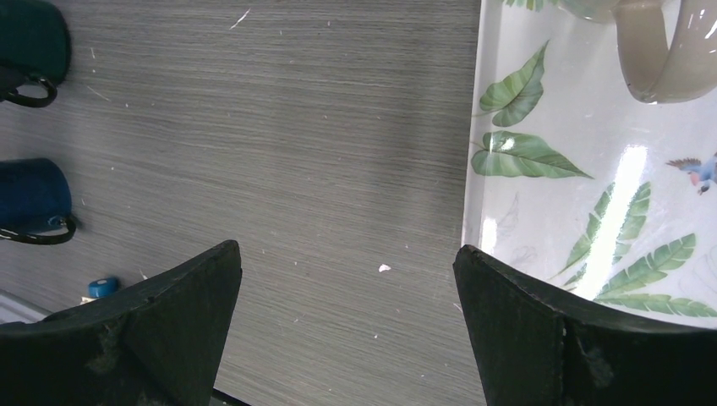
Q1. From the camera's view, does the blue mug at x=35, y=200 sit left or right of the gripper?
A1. left

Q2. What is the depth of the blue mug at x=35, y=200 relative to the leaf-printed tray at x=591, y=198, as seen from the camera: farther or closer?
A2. farther

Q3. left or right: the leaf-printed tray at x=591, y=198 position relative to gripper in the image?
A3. right

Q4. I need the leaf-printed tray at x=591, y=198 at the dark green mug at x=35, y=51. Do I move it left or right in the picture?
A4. left

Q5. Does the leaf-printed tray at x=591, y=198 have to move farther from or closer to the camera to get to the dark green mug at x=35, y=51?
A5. farther

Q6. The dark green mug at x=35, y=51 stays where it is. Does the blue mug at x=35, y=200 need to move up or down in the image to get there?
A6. up

